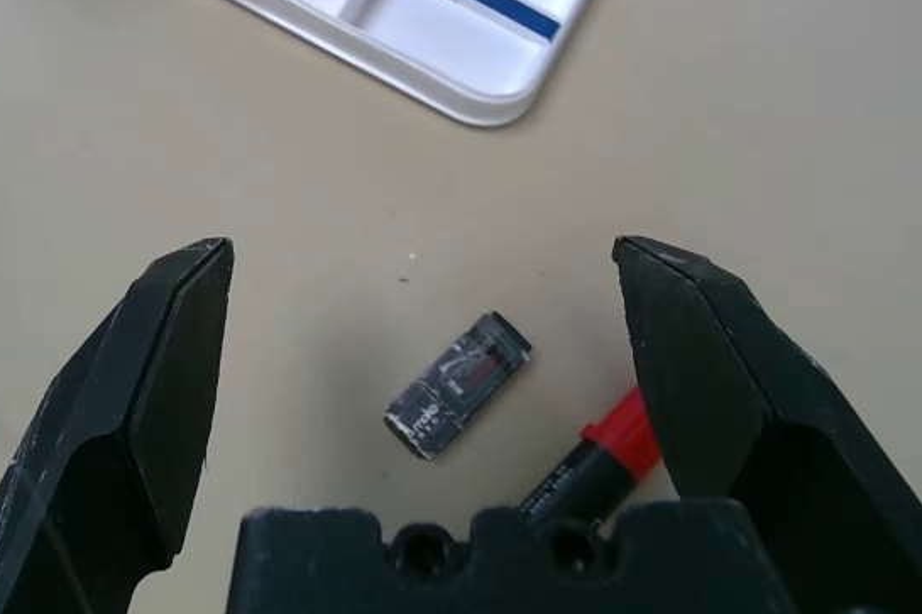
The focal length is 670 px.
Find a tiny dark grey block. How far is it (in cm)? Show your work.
Position in the image: (462, 386)
Opposite edges: (403, 441), (515, 329)
Apparent size = sqrt((515 - 403)^2 + (441 - 329)^2) = 158 px
Real size: about 4.5 cm
Depth = focal length * real size / apparent size = 670 * 4.5 / 158 = 19.1 cm
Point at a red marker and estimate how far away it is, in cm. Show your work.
Position in the image: (603, 455)
Opposite edges: (576, 447), (627, 494)
Apparent size = sqrt((627 - 576)^2 + (494 - 447)^2) = 69 px
Real size: about 1.8 cm
Depth = focal length * real size / apparent size = 670 * 1.8 / 69 = 17.5 cm
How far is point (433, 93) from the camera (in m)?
0.21
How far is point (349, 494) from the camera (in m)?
0.18
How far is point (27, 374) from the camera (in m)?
0.19
